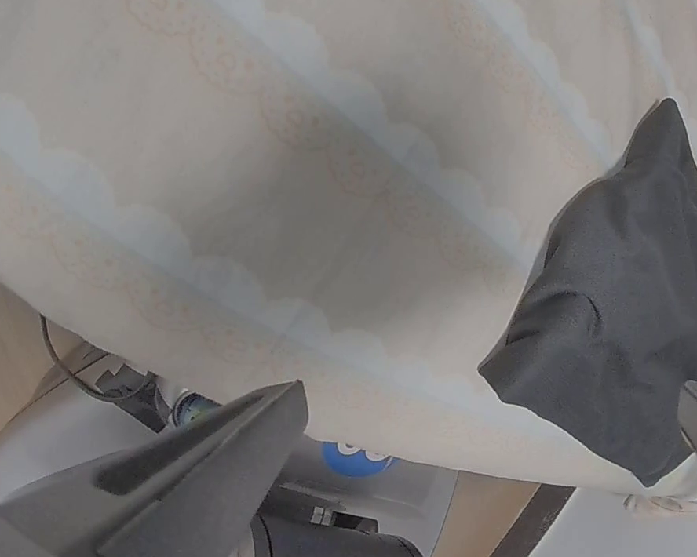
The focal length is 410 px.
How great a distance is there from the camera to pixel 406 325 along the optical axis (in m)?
0.175

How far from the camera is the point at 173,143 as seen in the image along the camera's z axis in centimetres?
12.7

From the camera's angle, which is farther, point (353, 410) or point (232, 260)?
point (353, 410)

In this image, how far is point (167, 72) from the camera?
0.119m

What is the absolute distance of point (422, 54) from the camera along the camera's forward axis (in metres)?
0.139

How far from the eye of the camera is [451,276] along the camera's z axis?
6.85 inches

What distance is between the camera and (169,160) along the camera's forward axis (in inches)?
5.07

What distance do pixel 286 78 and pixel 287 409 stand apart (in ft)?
0.329

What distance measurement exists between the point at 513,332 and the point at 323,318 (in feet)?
0.301

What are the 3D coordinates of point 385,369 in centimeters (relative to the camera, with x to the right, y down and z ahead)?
(1.5, 3.9, 17.9)

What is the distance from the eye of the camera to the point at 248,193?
13.9 cm

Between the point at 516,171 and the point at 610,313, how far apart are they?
0.087 m

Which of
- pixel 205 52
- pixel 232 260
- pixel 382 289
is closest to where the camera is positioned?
pixel 205 52

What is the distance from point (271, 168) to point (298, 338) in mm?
64

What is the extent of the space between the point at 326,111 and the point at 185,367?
0.108 metres

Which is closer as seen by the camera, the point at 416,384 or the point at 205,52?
the point at 205,52

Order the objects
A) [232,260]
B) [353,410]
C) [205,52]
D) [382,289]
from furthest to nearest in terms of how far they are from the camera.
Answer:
[353,410]
[382,289]
[232,260]
[205,52]

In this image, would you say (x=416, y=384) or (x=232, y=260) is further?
(x=416, y=384)

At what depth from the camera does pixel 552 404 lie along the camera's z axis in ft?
0.615

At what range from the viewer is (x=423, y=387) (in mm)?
189

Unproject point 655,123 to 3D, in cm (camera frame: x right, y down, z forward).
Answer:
(17.2, -8.6, 17.6)

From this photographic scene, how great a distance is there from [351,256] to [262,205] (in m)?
0.037

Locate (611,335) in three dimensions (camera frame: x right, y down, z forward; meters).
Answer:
(0.129, 0.034, 0.178)
